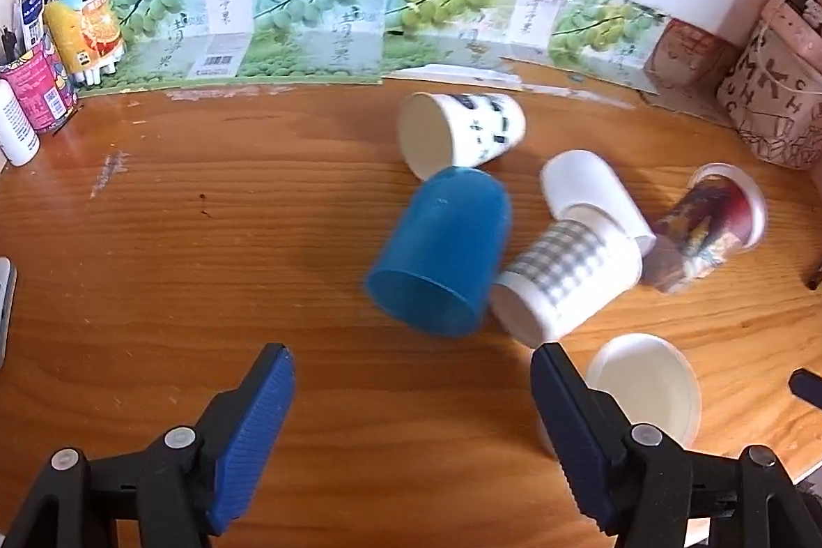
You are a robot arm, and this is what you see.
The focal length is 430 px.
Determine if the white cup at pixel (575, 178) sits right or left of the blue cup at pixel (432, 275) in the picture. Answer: right
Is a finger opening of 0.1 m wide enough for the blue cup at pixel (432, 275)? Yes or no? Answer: yes
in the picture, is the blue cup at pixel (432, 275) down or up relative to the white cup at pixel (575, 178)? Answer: down
